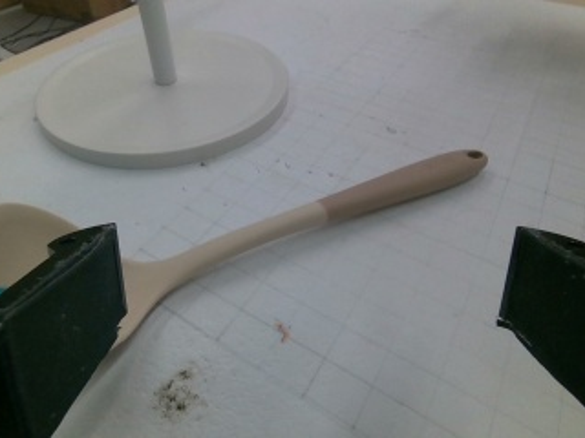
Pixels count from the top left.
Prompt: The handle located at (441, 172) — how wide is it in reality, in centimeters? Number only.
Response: 2.2

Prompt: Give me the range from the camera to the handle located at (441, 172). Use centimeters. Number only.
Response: 25.4

